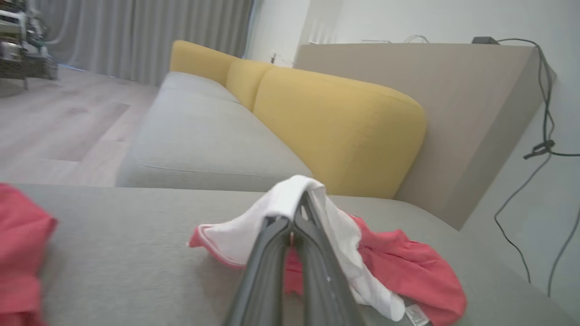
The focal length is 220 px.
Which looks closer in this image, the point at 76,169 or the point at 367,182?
the point at 367,182

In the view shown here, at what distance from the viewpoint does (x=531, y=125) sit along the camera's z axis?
728mm

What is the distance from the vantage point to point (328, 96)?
83.5cm

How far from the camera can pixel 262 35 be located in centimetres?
264.9

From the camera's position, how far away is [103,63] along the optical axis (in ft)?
9.234

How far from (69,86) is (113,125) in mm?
1146

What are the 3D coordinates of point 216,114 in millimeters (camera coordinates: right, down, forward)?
(-318, -253, 960)

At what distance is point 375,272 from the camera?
0.293 meters

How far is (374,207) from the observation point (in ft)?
1.876

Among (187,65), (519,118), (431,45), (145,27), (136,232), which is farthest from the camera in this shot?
(145,27)

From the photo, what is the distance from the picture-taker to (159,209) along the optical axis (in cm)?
32.3

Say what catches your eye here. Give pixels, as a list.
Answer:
- white cloth (281, 203)

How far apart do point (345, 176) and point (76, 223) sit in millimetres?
650

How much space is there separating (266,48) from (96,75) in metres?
2.224

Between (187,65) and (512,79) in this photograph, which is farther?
(187,65)

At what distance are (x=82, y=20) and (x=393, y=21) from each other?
3550mm

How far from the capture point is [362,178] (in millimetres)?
737

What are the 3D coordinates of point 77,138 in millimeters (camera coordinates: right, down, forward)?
(-1174, -191, 1176)
